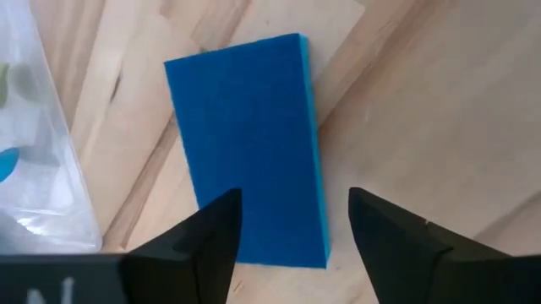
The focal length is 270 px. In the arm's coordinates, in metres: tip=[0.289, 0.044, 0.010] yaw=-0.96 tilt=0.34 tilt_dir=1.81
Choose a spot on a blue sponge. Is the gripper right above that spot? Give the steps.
Blue sponge: pixel (241, 85)
Going straight down, the gripper lands at: (303, 192)
Offset right in the image ≈ -0.027 m
Offset up in the image ≈ 0.046 m
Image right, in the arm's axes = (cos(yaw), sin(yaw)) = (cos(-0.96), sin(-0.96)) = (0.574, -0.819)
Image up, in the arm's axes = (-sin(yaw), cos(yaw)) = (0.819, 0.574)
Move = offset right × image right + offset up × image up = -0.027 × (0.574, -0.819) + 0.046 × (0.819, 0.574) = (0.022, 0.049) m
Target = tip + move = (0.289, 0.044) + (0.022, 0.049) = (0.311, 0.093) m
Length of the move = √(0.022² + 0.049²) = 0.054 m
Lined up (within 0.02 m)? 0.054 ≥ 0.02, so no
